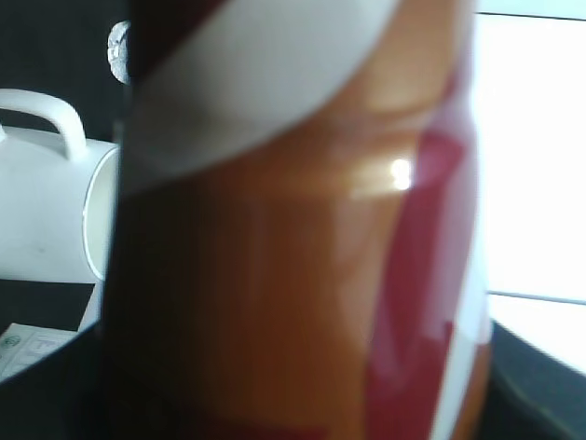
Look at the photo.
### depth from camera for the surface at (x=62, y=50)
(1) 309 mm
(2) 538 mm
1

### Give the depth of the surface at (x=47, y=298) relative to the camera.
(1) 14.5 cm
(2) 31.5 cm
2

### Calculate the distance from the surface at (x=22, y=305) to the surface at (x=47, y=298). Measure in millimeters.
22 mm

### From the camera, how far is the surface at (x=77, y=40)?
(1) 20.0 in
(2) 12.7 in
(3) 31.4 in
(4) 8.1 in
2

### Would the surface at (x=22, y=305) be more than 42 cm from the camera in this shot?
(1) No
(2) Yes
1

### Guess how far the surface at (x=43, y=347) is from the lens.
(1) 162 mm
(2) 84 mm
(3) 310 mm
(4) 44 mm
3

